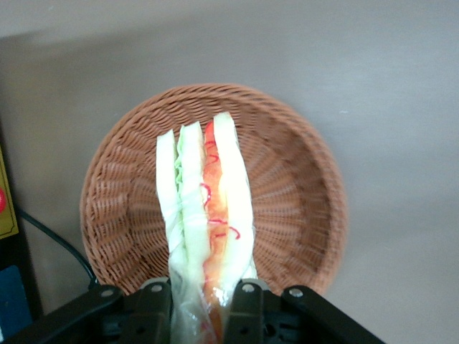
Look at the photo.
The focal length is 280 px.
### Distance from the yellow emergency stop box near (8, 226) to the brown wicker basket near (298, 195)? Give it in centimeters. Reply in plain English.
Approximately 36.0 centimeters.

